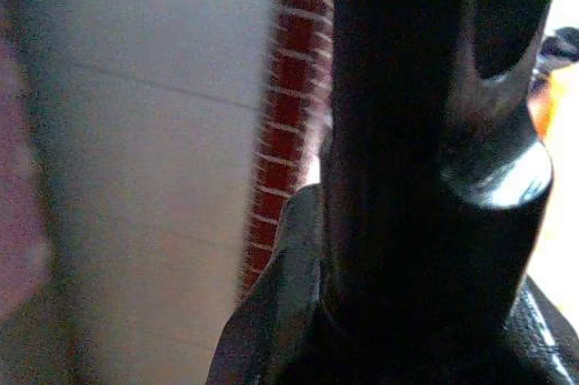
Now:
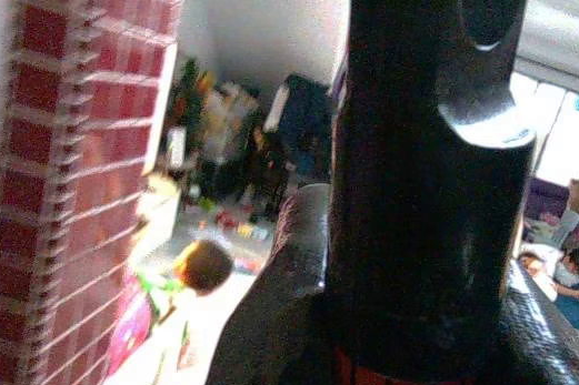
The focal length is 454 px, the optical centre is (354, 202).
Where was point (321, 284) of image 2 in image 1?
on the gripper
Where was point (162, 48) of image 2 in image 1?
out of view
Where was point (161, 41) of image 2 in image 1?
out of view
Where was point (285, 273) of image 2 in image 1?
on the gripper
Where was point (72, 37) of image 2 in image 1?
out of view
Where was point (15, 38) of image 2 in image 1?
out of view
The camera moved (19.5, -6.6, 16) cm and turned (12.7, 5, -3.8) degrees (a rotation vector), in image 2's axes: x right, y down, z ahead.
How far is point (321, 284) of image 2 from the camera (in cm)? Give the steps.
Match in image 1: it moves with the camera, so can't triangulate
Depth by eye ~ 6.2 cm
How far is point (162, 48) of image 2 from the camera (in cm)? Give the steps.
Match in image 1: out of view, so can't triangulate
Depth by eye ~ 50.2 cm
